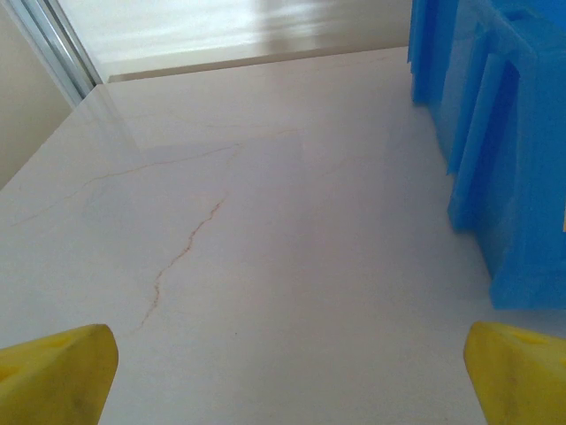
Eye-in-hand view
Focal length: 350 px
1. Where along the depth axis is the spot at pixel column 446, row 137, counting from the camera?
About 22.6 cm
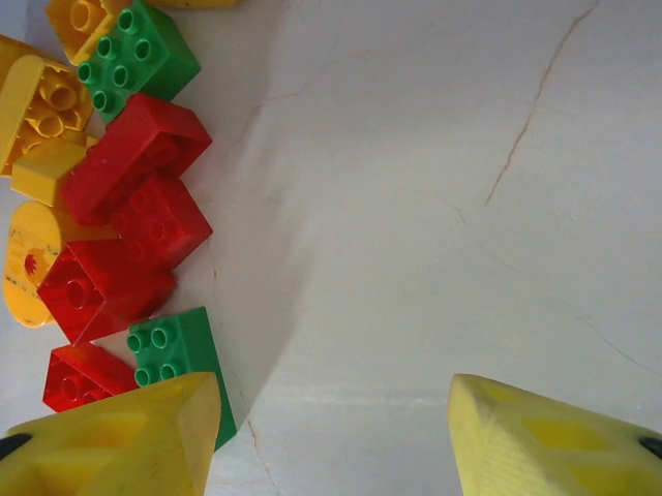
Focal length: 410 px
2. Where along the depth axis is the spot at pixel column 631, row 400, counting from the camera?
About 13.0 cm
